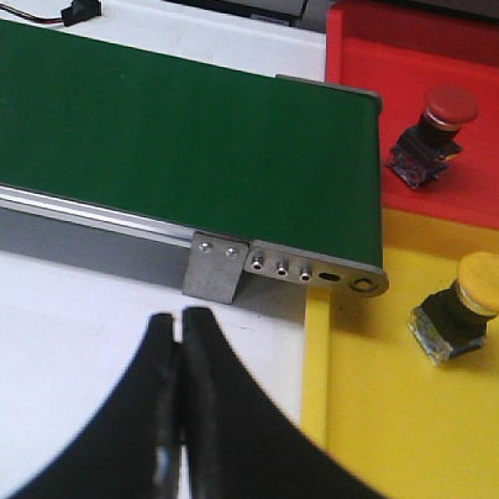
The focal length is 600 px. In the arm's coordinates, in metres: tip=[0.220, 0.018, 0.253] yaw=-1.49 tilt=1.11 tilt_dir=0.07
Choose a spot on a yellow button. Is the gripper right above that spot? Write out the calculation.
Yellow button: at (493, 289)
Going straight down, the gripper lands: below the picture
Error right in the picture ≈ 0.176 m
Error up in the picture ≈ 0.129 m
Picture right, in the arm's axes = (cos(yaw), sin(yaw)) = (cos(-1.49), sin(-1.49)) = (0.081, -0.997)
Picture up, in the arm's axes = (-sin(yaw), cos(yaw)) = (0.997, 0.081)
Move = error right × picture right + error up × picture up = 0.176 × (0.081, -0.997) + 0.129 × (0.997, 0.081) = (0.143, -0.165) m
Target = tip + move = (0.220, 0.018) + (0.143, -0.165) = (0.363, -0.147) m
Length of the move = √(0.143² + (-0.165)²) = 0.218 m
Lined up (within 0.02 m)? 0.218 ≥ 0.02, so no
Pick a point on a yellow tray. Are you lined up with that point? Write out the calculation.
Yellow tray: at (477, 427)
Going straight down, the gripper lands: below the picture
Error right in the picture ≈ 0.178 m
Error up in the picture ≈ 0.082 m
Picture right, in the arm's axes = (cos(yaw), sin(yaw)) = (cos(-1.49), sin(-1.49)) = (0.081, -0.997)
Picture up, in the arm's axes = (-sin(yaw), cos(yaw)) = (0.997, 0.081)
Move = error right × picture right + error up × picture up = 0.178 × (0.081, -0.997) + 0.082 × (0.997, 0.081) = (0.096, -0.171) m
Target = tip + move = (0.220, 0.018) + (0.096, -0.171) = (0.316, -0.153) m
Length of the move = √(0.096² + (-0.171)²) = 0.196 m
Lined up (within 0.02 m)? 0.196 ≥ 0.02, so no
